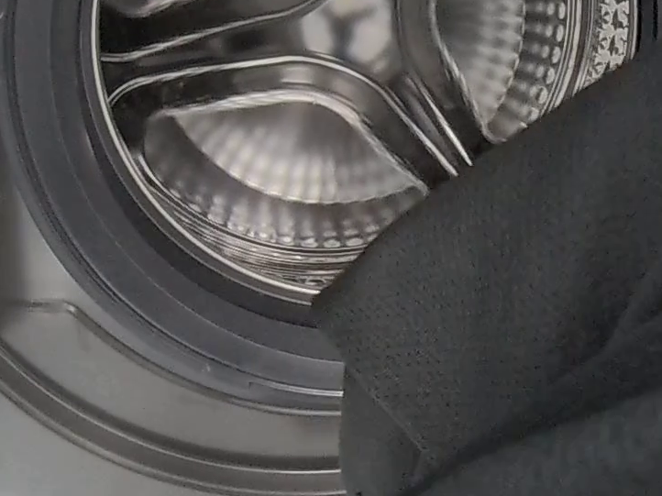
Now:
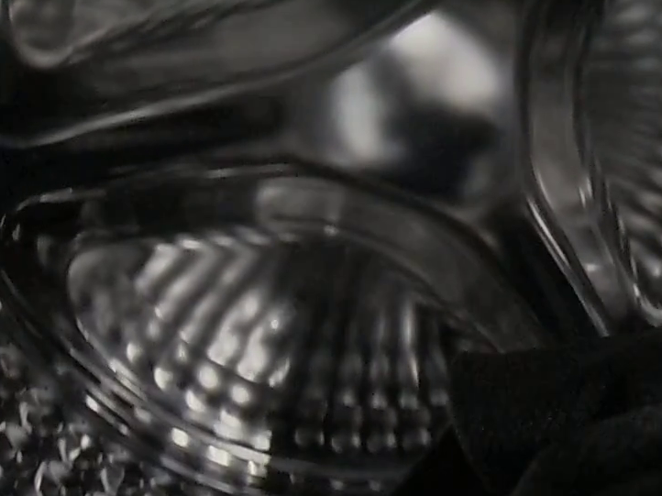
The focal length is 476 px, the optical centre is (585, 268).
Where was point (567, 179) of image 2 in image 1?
[427, 56]
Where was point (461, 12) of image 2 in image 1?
out of view
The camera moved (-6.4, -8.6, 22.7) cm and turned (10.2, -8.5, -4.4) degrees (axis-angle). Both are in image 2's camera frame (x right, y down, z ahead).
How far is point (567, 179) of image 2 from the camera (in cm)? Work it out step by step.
In image 1: (427, 56)
Lens distortion: too large to triangulate
Estimated depth ≈ 23.1 cm
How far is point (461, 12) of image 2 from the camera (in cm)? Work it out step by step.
In image 1: out of view, so can't triangulate
Estimated depth ≈ 17.7 cm
